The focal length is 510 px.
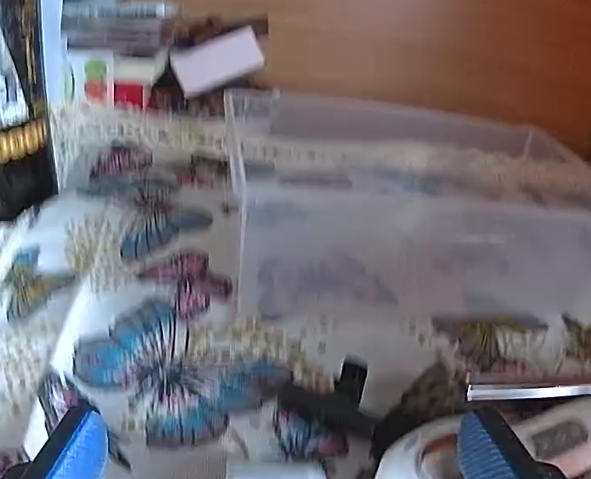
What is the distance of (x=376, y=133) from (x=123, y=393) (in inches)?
11.07

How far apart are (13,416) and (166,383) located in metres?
0.07

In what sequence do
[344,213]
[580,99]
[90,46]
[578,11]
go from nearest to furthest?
[344,213] → [90,46] → [578,11] → [580,99]

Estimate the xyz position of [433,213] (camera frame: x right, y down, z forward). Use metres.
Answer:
(0.063, -0.012, 0.223)

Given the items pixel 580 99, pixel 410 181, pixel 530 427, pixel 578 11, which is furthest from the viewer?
pixel 580 99

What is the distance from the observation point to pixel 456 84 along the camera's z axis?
0.50m

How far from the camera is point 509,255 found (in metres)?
0.25

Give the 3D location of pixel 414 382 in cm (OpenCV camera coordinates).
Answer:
(5.0, 5.9, 20.1)

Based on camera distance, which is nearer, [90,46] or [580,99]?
[90,46]

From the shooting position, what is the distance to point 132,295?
24.9 centimetres

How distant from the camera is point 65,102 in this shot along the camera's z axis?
0.33 meters

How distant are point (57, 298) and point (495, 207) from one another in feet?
0.73

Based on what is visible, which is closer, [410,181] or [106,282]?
[106,282]

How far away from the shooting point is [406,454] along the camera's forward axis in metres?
0.15

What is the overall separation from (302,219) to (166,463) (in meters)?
0.12

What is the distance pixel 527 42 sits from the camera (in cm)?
48.7

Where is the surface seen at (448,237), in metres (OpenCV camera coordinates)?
(0.073, -0.002, 0.234)

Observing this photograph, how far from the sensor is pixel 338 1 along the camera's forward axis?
446mm

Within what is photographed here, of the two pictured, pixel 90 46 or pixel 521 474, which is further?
pixel 90 46

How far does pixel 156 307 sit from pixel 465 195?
0.29m

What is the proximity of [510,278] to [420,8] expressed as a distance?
0.32 metres

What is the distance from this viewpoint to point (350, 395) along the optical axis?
0.20 meters

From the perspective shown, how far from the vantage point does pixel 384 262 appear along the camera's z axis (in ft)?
0.78
